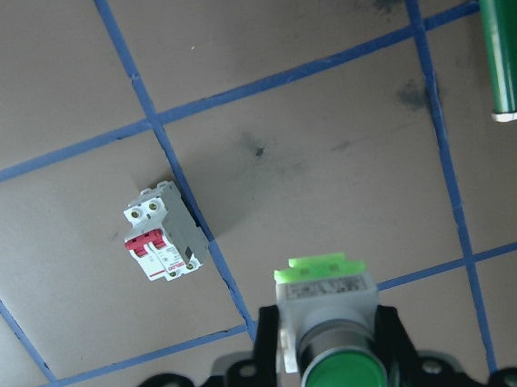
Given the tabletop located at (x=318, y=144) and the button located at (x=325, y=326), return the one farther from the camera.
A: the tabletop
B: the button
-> A
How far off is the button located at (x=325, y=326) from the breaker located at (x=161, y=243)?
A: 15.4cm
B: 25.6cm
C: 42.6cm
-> B
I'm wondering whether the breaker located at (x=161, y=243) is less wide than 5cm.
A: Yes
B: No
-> B
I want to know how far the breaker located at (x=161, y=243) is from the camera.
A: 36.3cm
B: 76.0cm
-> A
